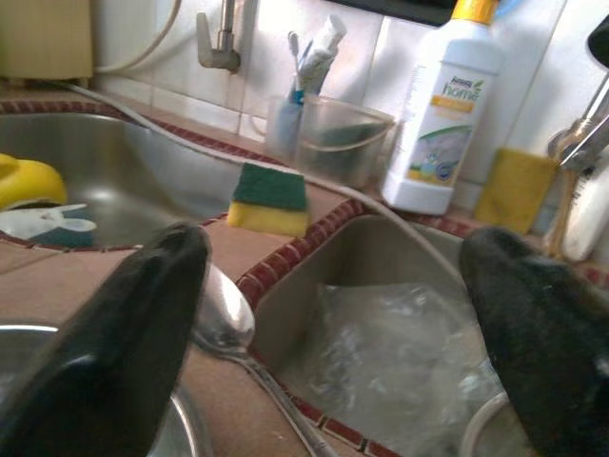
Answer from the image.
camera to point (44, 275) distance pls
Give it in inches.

That's 8.6 in.

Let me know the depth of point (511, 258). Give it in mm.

The depth is 80 mm.

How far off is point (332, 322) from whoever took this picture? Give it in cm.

It's about 39.3 cm away.

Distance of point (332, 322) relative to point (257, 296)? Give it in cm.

Close to 16.2 cm.

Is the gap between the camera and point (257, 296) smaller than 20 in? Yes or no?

yes

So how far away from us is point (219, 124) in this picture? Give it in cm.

63.5 cm, roughly.

